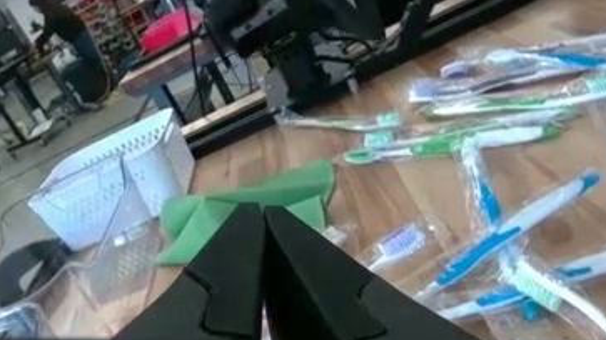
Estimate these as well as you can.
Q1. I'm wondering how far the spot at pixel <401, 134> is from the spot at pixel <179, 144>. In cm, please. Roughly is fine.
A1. 30 cm

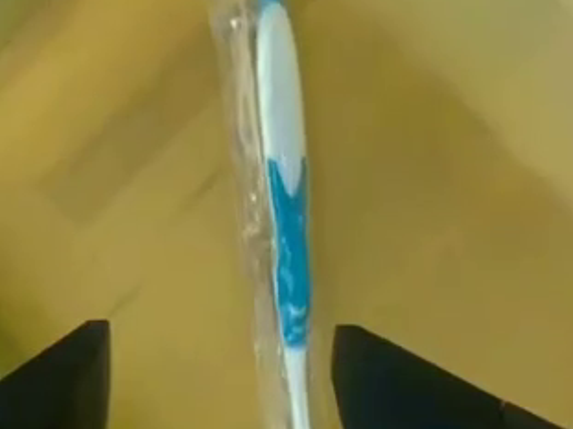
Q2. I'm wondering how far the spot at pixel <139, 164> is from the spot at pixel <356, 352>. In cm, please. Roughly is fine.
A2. 13 cm

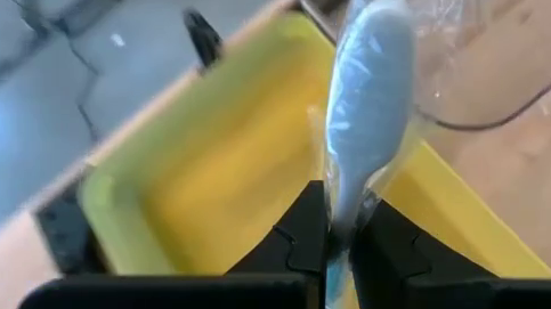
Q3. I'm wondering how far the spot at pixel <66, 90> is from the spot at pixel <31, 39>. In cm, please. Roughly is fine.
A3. 35 cm

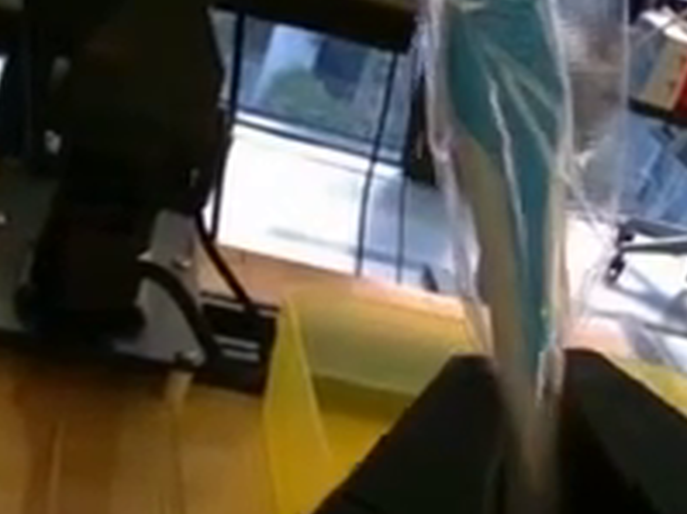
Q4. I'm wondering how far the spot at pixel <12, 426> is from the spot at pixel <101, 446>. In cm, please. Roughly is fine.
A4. 4 cm

